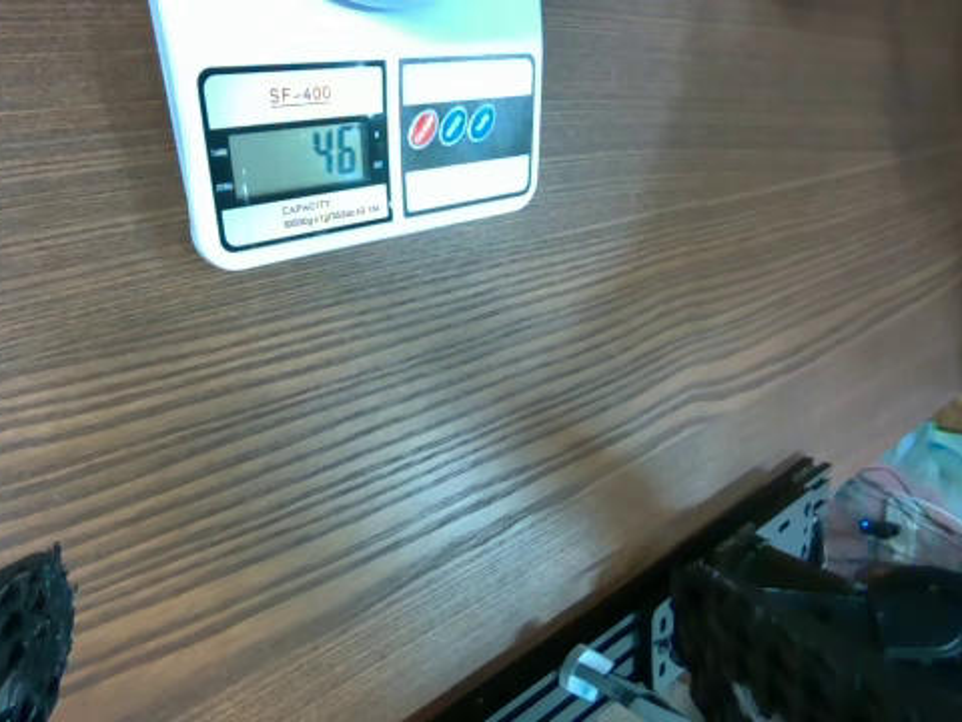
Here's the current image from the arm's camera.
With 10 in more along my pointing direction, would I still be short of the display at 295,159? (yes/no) No
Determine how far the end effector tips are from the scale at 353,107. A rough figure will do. Roughly 7 in
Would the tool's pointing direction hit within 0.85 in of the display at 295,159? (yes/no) No
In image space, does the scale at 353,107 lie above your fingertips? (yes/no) Yes
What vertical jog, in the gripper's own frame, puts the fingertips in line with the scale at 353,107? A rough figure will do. Up 2 in
